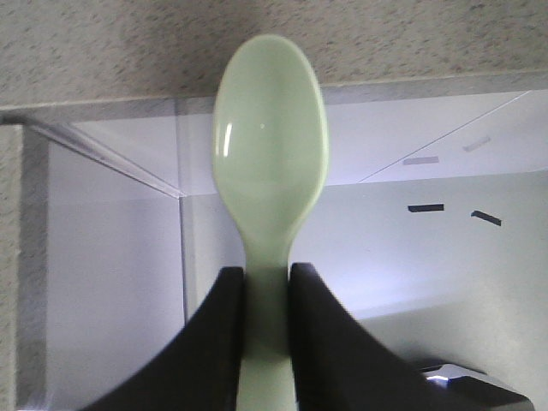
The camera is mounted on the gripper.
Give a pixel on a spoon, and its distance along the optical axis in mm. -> column 270, row 154, 122 millimeters
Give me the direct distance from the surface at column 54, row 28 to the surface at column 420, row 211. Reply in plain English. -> Just about 1080 millimeters.
